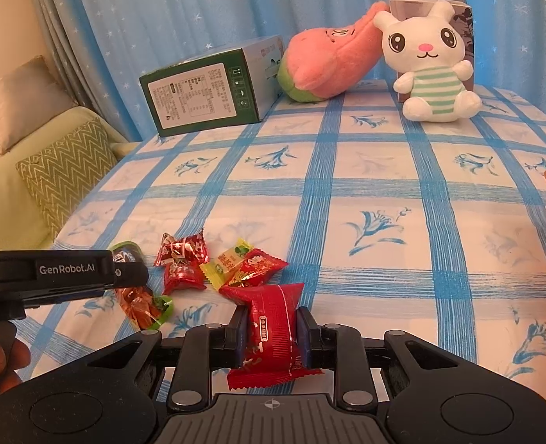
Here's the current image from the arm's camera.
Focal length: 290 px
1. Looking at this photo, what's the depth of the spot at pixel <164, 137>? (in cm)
51.8 cm from the camera.
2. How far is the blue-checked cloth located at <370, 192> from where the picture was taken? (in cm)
Maybe 27.3 cm.
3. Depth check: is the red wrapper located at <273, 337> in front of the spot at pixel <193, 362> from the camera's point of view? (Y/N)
N.
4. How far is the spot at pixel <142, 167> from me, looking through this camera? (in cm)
43.3 cm, roughly.
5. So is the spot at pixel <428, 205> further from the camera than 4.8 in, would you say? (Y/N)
Y.
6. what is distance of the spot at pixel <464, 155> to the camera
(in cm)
It's 28.9 cm away.
